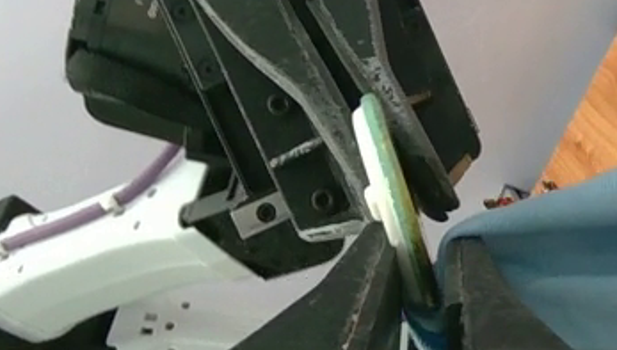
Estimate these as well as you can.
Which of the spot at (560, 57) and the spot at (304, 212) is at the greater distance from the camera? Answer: the spot at (560, 57)
